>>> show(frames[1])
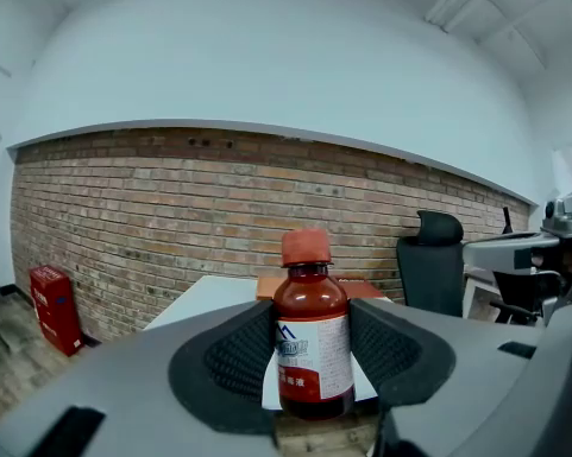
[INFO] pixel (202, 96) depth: 609 mm
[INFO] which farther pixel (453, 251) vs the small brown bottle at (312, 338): Pixel (453, 251)
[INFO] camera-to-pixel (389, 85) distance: 622 mm
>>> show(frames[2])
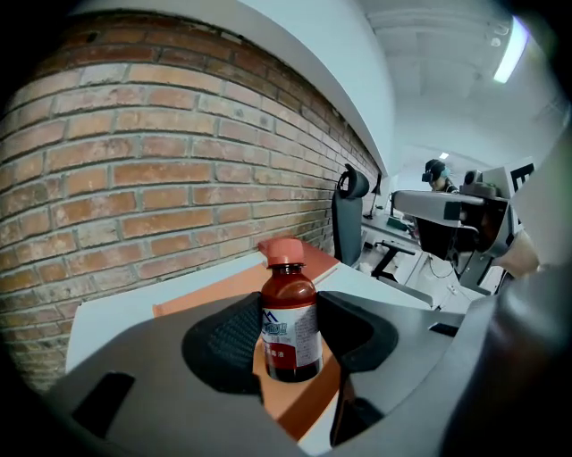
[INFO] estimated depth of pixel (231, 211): 372 mm
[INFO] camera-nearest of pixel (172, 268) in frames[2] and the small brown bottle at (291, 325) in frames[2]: The small brown bottle at (291, 325) in frames[2]
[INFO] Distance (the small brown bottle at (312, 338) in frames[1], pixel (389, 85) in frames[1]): 1038 mm
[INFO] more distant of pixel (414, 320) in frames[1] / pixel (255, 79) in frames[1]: Pixel (255, 79) in frames[1]
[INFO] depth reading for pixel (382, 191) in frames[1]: 821 mm
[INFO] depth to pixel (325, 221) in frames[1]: 818 mm
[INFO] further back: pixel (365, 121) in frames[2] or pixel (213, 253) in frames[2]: Pixel (365, 121) in frames[2]
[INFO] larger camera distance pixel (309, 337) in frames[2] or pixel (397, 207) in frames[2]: Pixel (397, 207) in frames[2]
